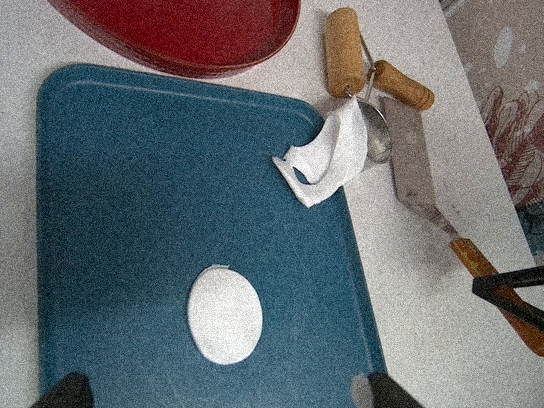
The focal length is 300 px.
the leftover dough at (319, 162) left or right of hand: right
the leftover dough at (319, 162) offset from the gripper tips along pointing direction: 0.233 m
